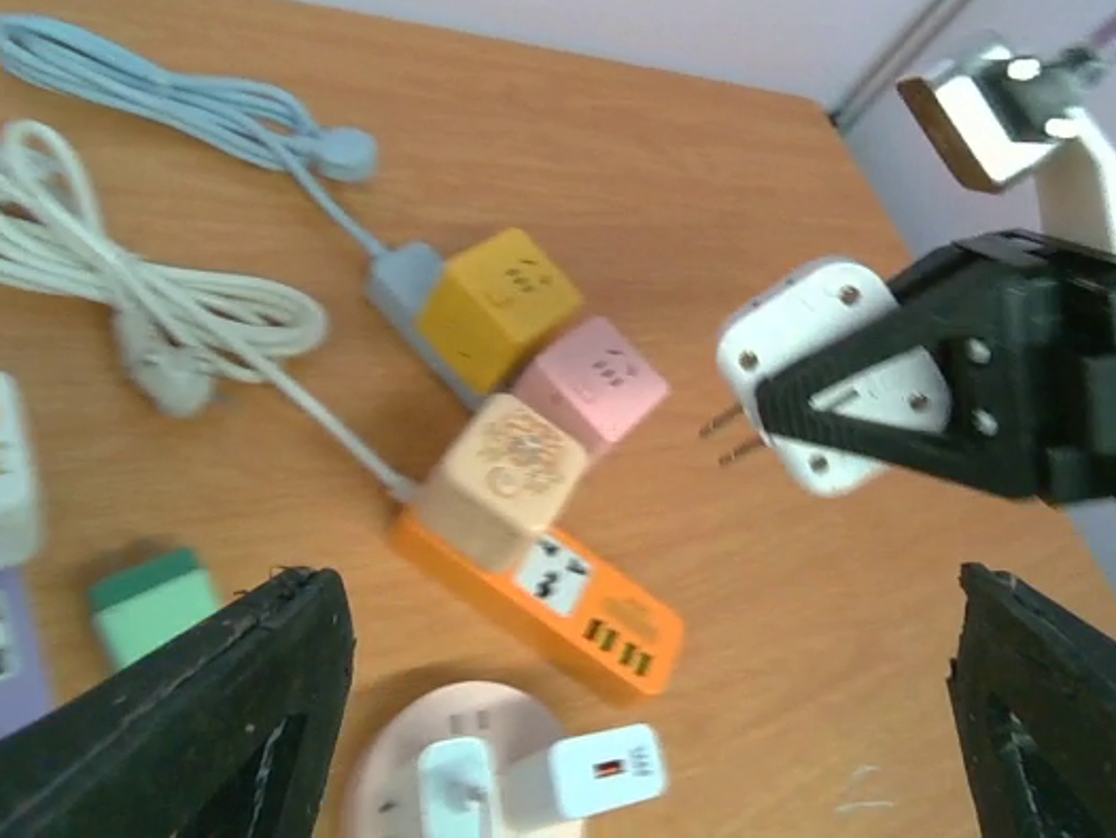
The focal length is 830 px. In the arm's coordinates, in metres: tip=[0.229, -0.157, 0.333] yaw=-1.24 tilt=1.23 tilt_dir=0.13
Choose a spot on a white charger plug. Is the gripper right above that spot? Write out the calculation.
White charger plug: pixel (5, 510)
Going straight down, the gripper lands: below the picture
Offset right in the picture ≈ -0.112 m
Offset up in the picture ≈ 0.093 m
Picture right, in the arm's axes = (cos(yaw), sin(yaw)) = (cos(-1.24), sin(-1.24)) = (0.325, -0.946)
Picture up, in the arm's axes = (-sin(yaw), cos(yaw)) = (0.946, 0.325)
Move = offset right · picture right + offset up · picture up = -0.112 · (0.325, -0.946) + 0.093 · (0.946, 0.325) = (0.052, 0.136) m
Goal = tip + move = (0.229, -0.157) + (0.052, 0.136) = (0.281, -0.021) m
Distance to move = √(0.052² + 0.136²) = 0.146 m
Lined up (within 0.02 m)? 0.146 ≥ 0.02, so no
